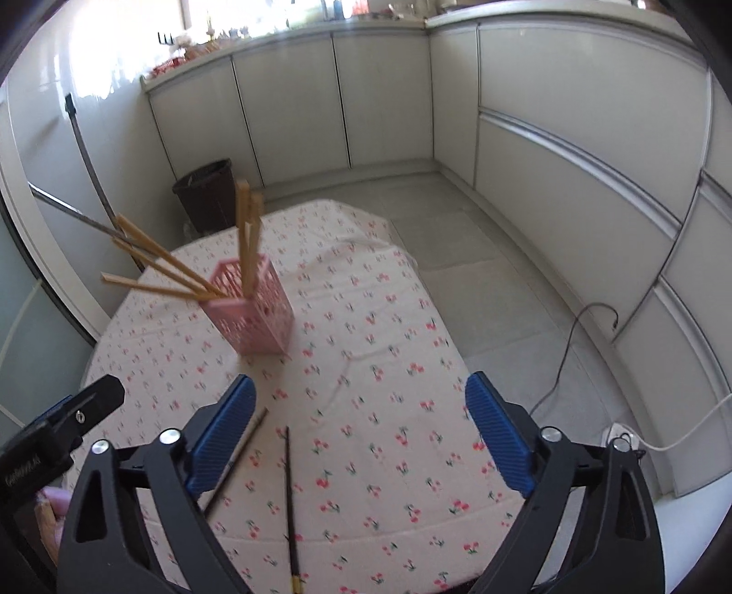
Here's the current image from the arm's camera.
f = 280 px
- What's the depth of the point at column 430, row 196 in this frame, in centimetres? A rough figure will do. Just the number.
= 111
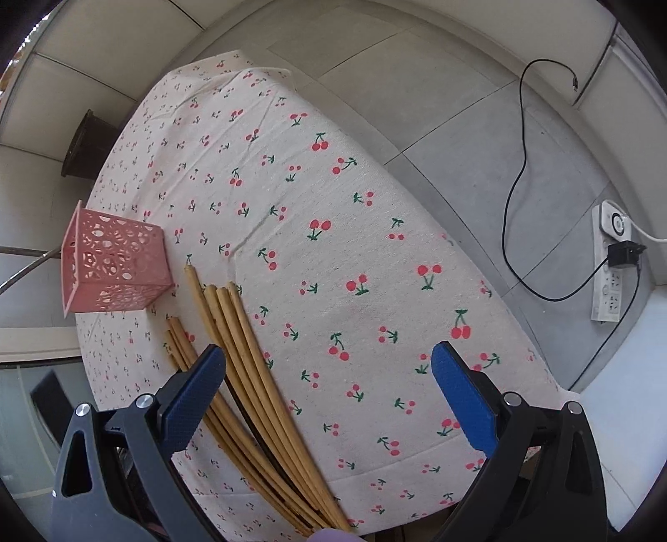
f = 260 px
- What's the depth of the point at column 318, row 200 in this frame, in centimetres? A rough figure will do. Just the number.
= 17
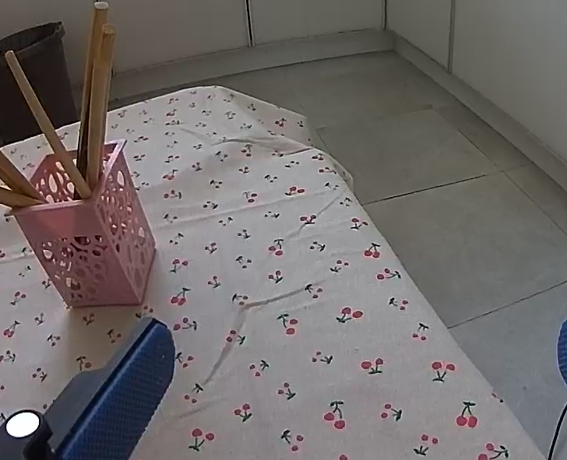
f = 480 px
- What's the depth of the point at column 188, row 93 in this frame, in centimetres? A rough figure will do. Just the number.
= 63
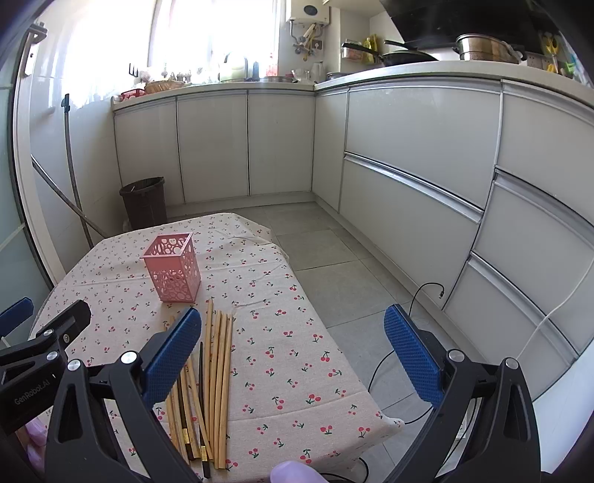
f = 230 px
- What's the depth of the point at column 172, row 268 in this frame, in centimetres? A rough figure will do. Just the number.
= 32
